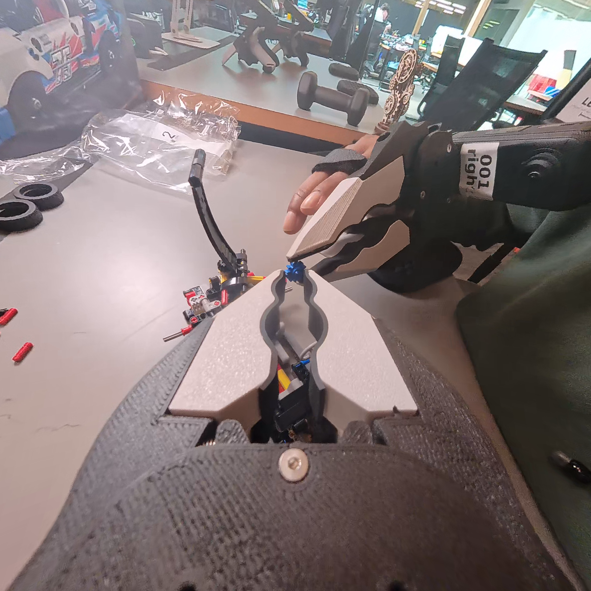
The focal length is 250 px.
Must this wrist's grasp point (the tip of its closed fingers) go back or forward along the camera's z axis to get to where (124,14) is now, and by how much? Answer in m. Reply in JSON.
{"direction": "forward", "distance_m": 0.247}

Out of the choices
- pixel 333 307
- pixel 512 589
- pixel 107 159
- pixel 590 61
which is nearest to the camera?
pixel 512 589

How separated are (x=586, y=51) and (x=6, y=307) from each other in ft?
19.185

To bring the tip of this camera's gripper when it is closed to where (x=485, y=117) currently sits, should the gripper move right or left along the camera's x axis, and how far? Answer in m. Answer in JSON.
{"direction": "right", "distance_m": 0.616}

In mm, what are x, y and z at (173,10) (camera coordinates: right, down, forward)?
(-385, -899, 783)

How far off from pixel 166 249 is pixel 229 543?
12.33 inches

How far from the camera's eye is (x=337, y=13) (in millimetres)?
2357

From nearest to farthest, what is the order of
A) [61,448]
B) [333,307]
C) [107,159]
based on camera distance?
1. [333,307]
2. [61,448]
3. [107,159]

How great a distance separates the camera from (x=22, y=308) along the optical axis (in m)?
0.221

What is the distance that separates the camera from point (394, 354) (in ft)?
0.265

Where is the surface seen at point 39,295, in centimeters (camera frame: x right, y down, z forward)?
(-24.0, 0.0, 23.3)

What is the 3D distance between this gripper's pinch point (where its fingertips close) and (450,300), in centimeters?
28.2

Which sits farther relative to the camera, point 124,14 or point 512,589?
point 124,14

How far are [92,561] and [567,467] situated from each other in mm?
294

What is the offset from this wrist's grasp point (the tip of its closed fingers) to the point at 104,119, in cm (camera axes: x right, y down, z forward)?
(-31.3, -27.5, 25.5)

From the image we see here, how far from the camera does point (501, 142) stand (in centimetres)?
16.1

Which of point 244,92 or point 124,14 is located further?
point 244,92

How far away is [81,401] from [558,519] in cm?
36.9

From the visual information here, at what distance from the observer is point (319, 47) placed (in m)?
1.994

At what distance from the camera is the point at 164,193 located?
1.222 ft

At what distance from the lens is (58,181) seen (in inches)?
13.56

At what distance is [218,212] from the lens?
14.49 inches

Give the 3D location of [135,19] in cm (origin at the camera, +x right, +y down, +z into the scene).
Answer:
(-36.5, -62.8, 56.5)

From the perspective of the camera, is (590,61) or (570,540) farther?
(590,61)

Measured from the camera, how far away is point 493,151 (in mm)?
168

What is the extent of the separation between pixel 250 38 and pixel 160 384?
3.241 feet

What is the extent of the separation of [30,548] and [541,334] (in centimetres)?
39.1
